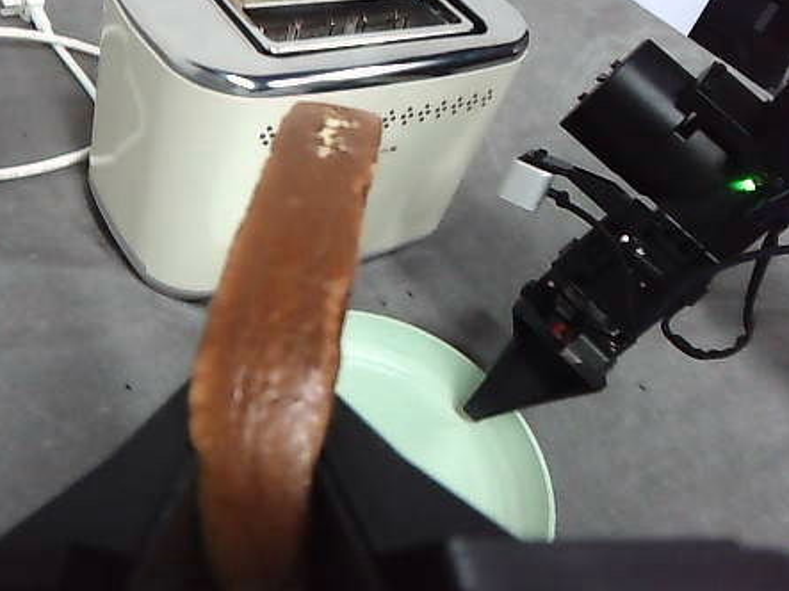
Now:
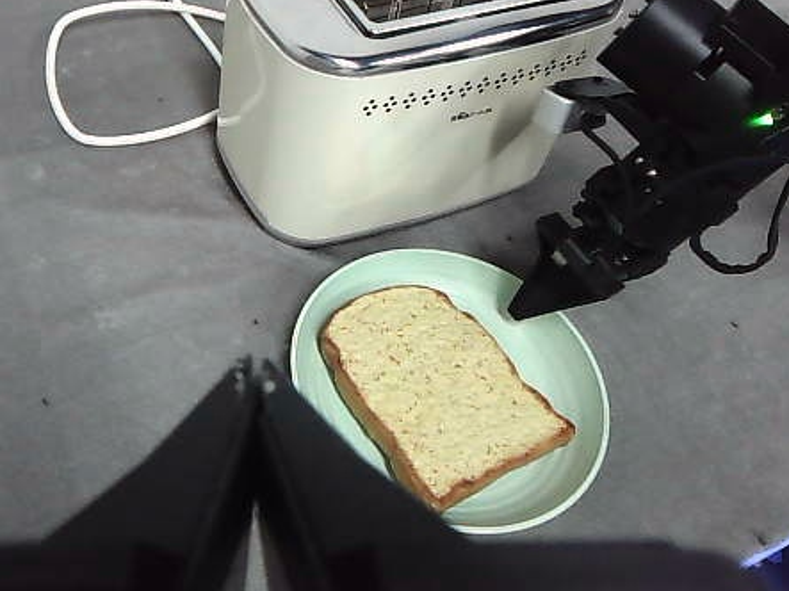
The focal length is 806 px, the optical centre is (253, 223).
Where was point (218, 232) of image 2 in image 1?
[87, 283]
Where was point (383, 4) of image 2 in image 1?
[280, 27]
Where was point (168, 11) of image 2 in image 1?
[37, 41]
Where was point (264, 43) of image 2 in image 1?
[147, 62]
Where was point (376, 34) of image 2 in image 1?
[275, 53]
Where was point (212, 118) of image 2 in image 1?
[84, 156]
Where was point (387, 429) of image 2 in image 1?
hidden
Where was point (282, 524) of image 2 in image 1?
on the gripper
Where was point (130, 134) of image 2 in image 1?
out of view
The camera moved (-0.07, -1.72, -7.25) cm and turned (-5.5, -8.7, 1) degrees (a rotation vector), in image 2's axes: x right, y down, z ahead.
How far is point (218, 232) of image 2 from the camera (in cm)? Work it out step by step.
Match in image 1: (87, 283)
Lens distortion: small
With the camera's turn undone = (87, 283) rotated by (5.5, 8.7, -1) degrees = (212, 207)
Disparity in y = 207 - 232 = -25 px
Pixels from centre = 207 - 223 = -16 px
Depth = (focal length × move down - pixels from centre × move ahead) / disparity = (806 × (-1.72) - (-16) × (-7.25)) / (-25) = (-1386.32 - 116) / (-25) = -1502.32 / (-25) = 60.1 cm
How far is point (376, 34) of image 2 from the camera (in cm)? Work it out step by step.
Match in image 1: (275, 53)
Lens distortion: small
With the camera's turn undone = (275, 53) rotated by (5.5, 8.7, -1) degrees = (397, -35)
Disparity in y = -35 - 34 = -69 px
Pixels from centre = -35 - 223 = -258 px
Depth = (focal length × move down - pixels from centre × move ahead) / disparity = (806 × (-1.72) - (-258) × (-7.25)) / (-69) = (-1386.32 - 1870.5) / (-69) = -3256.82 / (-69) = 47.2 cm
